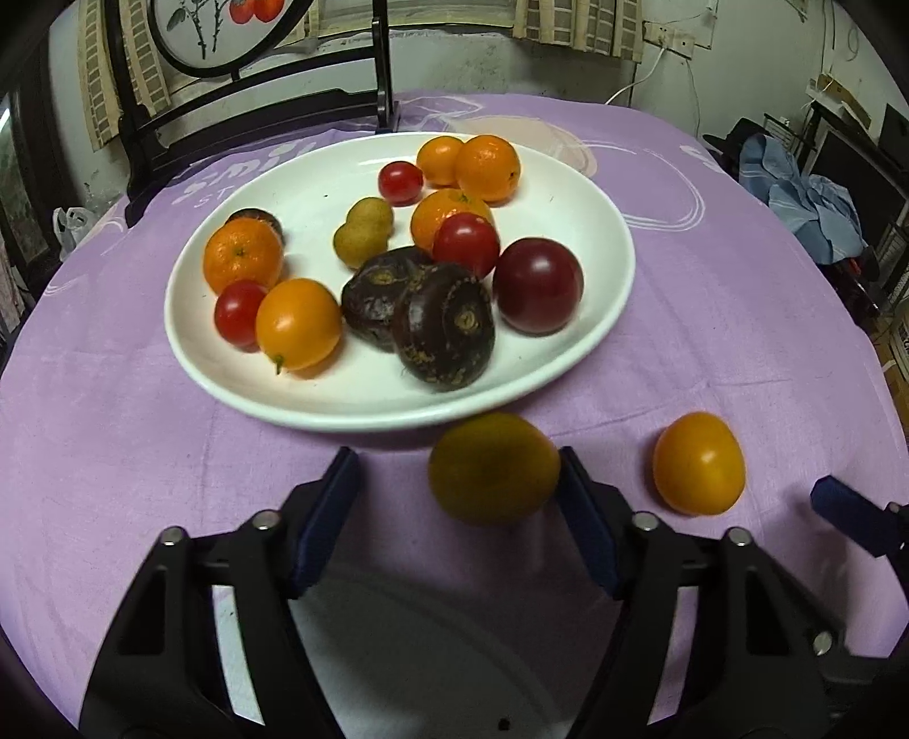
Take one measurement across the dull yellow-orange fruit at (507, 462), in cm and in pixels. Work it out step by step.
Physical span ≈ 3.8 cm
Edge pixels: (436, 499), (550, 441)
Apparent span = sqrt((550 - 436)^2 + (499 - 441)^2) = 128 px
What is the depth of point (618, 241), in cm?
15.5
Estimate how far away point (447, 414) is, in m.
0.097
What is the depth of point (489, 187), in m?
0.201
